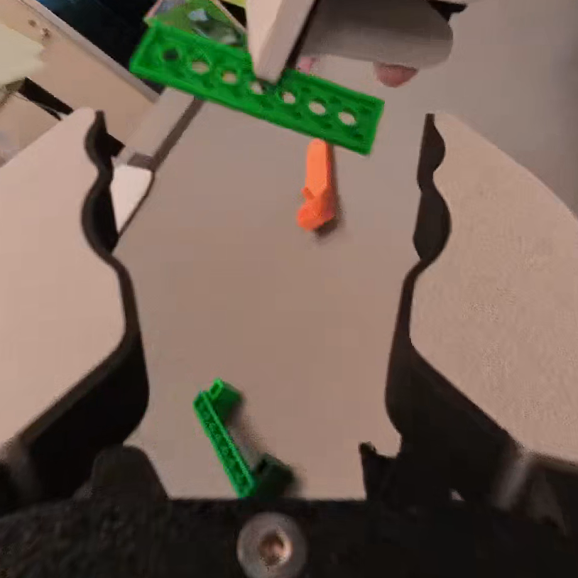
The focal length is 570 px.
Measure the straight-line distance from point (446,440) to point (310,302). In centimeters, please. Going straight from point (446,440) to point (310,302) covers 19.2 cm.
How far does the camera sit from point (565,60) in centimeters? From the lens, point (565,60) is about 21.6 cm away.
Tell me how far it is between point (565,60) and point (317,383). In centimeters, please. From point (565,60) to point (317,383) it is 16.1 cm.
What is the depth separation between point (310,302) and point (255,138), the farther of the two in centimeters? The offset in depth of point (255,138) relative to point (310,302) is 13.7 cm.
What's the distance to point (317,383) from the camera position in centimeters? The distance from the camera to point (317,383) is 24.1 cm.
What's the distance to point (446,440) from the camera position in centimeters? Along the camera's viewing axis, point (446,440) is 7.7 cm out.
